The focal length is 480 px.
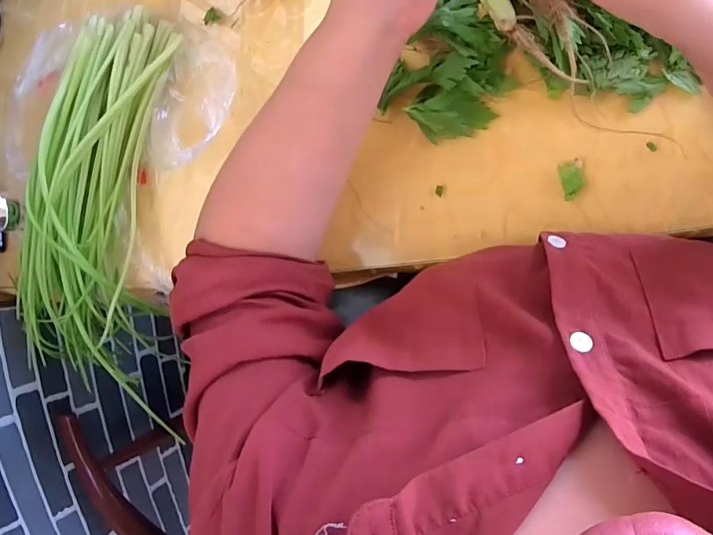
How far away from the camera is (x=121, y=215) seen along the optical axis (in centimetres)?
43.0

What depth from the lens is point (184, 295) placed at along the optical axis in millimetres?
310

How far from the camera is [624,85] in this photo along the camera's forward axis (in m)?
0.282

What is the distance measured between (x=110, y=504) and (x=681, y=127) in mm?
825

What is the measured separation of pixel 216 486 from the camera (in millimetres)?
210

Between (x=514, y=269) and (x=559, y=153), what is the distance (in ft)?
0.349

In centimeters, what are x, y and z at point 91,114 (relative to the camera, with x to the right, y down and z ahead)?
(-27.4, -13.7, 41.3)

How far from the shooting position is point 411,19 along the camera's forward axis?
0.832 ft

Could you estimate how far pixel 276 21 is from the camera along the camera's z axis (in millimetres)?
386

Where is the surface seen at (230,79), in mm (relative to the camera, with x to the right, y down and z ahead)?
(-116, -157, 388)

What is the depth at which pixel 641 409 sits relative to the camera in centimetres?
18.4

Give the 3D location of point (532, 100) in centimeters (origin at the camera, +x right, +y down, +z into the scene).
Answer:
(12.6, -12.1, 31.9)

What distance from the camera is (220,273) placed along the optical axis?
30.2cm

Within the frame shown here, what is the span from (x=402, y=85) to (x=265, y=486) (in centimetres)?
28.4

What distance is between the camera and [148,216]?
1.440ft
